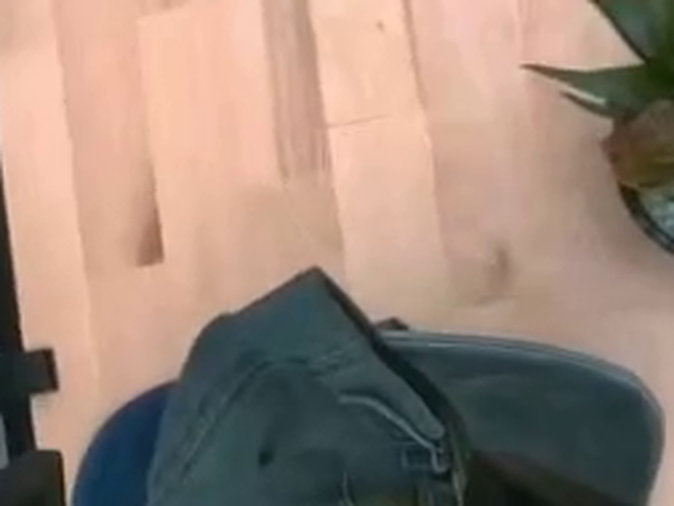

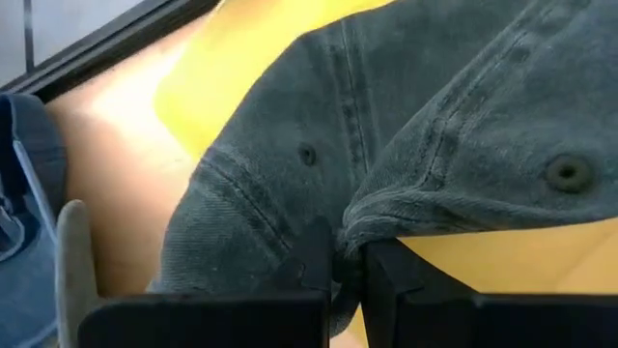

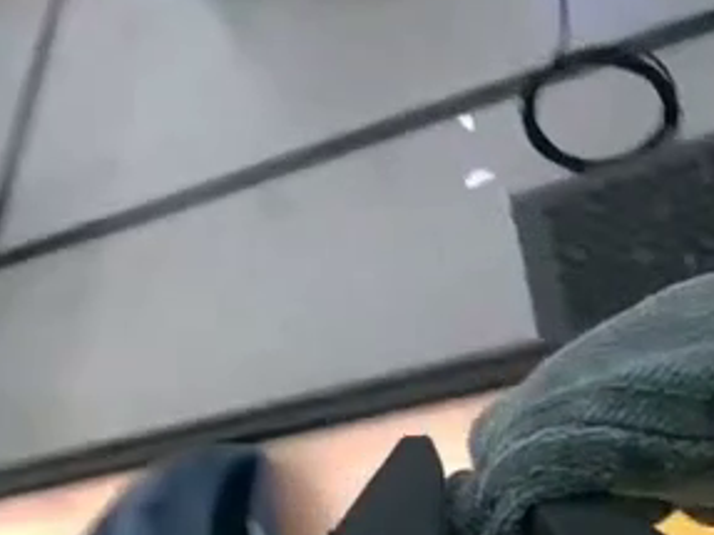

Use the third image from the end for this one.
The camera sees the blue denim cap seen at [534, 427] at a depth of 37 cm.
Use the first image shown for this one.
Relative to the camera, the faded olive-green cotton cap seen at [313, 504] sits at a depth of 38 cm.
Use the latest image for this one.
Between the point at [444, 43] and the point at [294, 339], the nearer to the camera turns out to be the point at [294, 339].
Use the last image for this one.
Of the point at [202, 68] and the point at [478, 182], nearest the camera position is the point at [478, 182].
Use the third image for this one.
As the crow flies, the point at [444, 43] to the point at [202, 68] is 78 cm.
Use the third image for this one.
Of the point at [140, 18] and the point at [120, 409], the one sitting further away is the point at [140, 18].
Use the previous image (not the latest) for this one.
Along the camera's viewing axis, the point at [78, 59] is 32 cm out.
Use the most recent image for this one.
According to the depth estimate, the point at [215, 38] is 248 cm from the camera.
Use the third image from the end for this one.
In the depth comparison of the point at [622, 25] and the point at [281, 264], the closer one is the point at [622, 25].
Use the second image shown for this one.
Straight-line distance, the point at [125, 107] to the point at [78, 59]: 8 cm.
